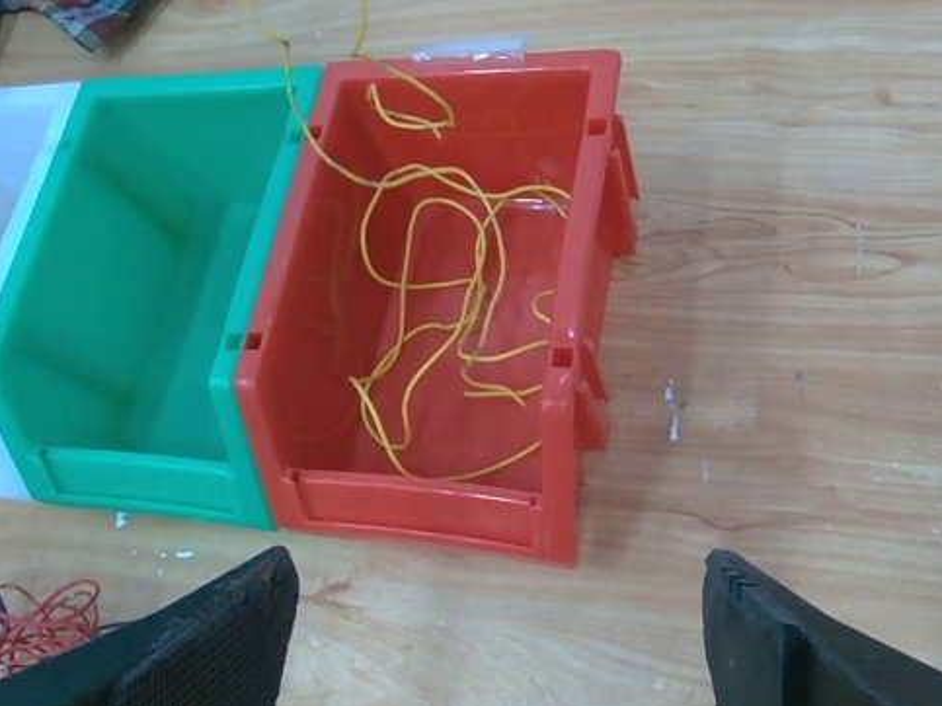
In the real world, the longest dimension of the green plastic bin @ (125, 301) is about 7.3 in.
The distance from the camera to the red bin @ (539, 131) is 13.1 in.
